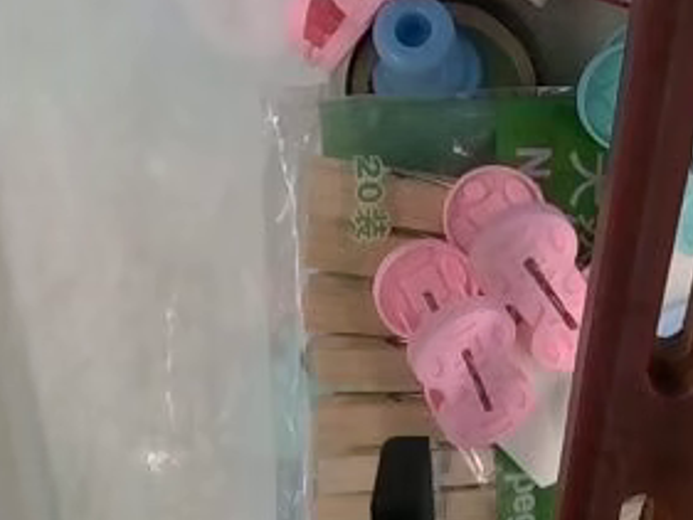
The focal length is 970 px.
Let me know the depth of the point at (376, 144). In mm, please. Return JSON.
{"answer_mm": 229}

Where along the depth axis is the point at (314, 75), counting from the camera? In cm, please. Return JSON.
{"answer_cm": 24.0}

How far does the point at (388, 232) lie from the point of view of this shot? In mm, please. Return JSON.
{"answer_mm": 232}

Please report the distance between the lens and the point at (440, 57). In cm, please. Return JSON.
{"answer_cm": 21.4}

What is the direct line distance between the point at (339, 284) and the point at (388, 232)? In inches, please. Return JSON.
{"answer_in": 0.7}

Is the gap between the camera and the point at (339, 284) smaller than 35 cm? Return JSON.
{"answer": true}

